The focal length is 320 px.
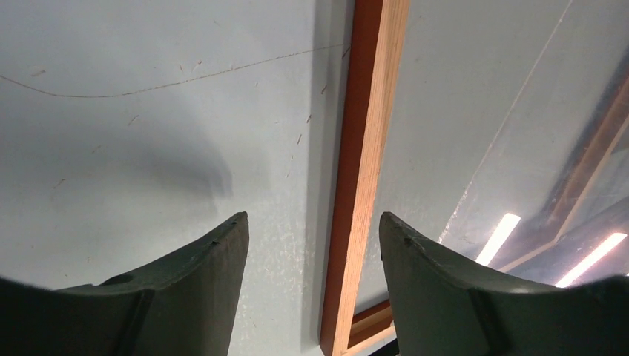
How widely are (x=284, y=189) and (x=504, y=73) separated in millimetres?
171

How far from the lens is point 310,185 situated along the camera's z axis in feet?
0.579

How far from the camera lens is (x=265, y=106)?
0.460 feet

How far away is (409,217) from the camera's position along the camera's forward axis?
243 millimetres

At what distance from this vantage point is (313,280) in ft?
0.721

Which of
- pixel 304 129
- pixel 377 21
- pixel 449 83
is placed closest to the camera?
pixel 377 21

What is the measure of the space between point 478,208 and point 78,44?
30.8 cm

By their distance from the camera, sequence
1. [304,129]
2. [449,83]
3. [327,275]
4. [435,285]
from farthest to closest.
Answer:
[327,275] → [449,83] → [304,129] → [435,285]

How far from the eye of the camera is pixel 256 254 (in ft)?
0.592

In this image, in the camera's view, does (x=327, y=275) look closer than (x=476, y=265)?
No

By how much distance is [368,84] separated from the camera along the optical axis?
0.472 feet

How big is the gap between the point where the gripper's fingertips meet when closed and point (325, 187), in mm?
37

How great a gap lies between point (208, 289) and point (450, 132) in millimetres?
186

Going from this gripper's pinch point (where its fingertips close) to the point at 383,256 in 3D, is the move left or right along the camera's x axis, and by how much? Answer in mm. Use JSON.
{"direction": "right", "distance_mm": 30}

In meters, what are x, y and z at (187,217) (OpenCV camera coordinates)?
(-0.060, 0.018, 0.147)

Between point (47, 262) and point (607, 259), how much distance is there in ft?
2.423

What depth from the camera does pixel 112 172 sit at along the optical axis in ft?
0.399

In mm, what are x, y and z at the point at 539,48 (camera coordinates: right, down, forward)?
(157, -91, 222)

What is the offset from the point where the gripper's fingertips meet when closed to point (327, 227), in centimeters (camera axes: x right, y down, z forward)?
(0.8, 1.2, 5.1)

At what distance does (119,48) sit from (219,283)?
84mm

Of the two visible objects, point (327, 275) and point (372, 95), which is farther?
point (327, 275)

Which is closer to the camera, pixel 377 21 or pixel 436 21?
pixel 377 21

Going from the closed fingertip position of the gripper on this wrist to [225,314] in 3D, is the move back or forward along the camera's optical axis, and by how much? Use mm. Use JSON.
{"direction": "back", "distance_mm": 39}

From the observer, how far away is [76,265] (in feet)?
0.432

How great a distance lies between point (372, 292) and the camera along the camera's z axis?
0.272m

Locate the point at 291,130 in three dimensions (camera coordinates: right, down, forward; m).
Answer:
(-0.012, -0.023, 0.153)

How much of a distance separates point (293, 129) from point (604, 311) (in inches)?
5.15
